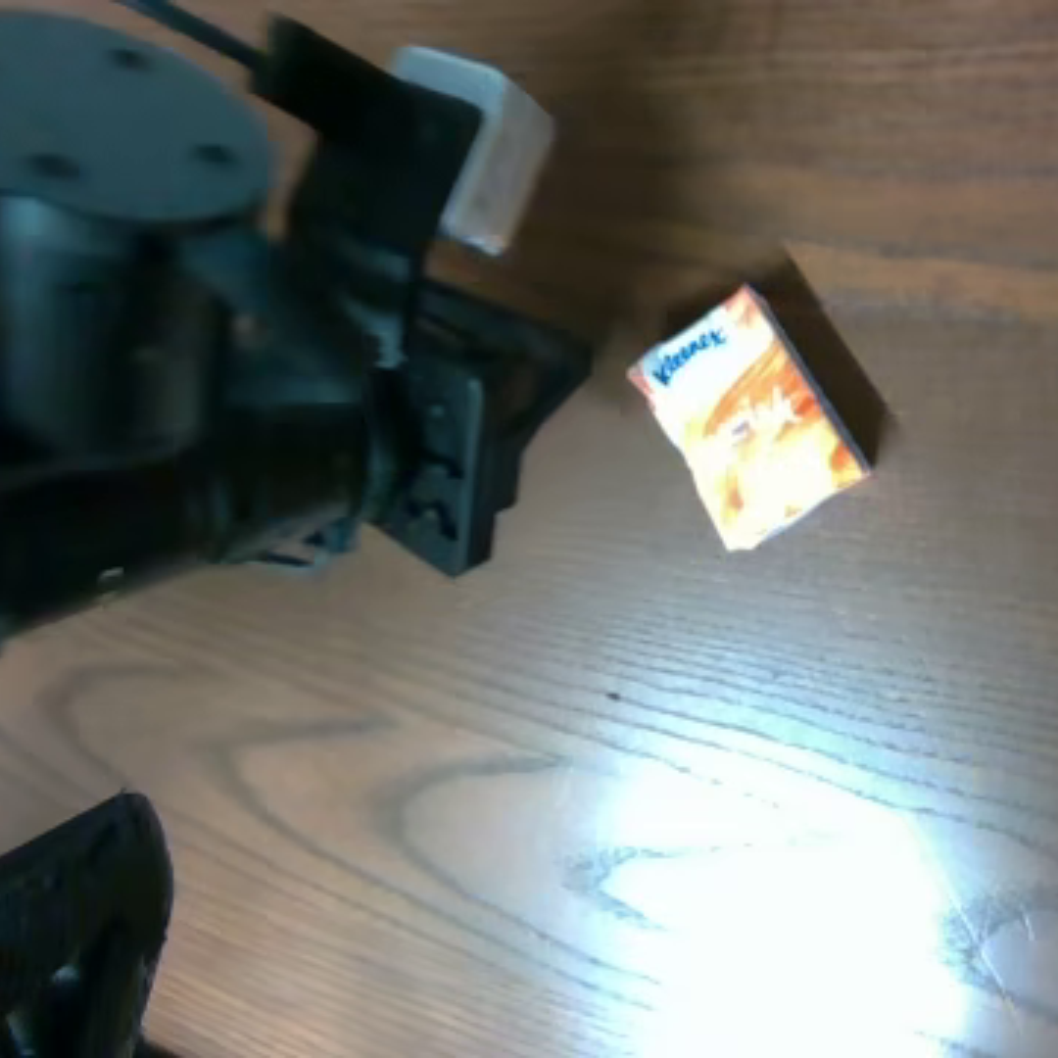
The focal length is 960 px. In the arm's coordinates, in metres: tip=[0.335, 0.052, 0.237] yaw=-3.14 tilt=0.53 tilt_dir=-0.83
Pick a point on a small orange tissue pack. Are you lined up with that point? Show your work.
Small orange tissue pack: at (745, 412)
Spot straight below the gripper: (904, 598)
Error right in the picture ≈ -0.048 m
Error up in the picture ≈ 0.061 m
Picture right, in the arm's axes = (cos(yaw), sin(yaw)) = (cos(-3.14), sin(-3.14)) = (-1.000, -0.002)
Picture up, in the arm's axes = (-sin(yaw), cos(yaw)) = (0.002, -1.000)
Move = error right × picture right + error up × picture up = -0.048 × (-1.000, -0.002) + 0.061 × (0.002, -1.000) = (0.048, -0.061) m
Goal = tip + move = (0.335, 0.052) + (0.048, -0.061) = (0.383, -0.009) m
Distance to move = √(0.048² + (-0.061)²) = 0.078 m
Lined up (within 0.02 m)? 0.078 ≥ 0.02, so no
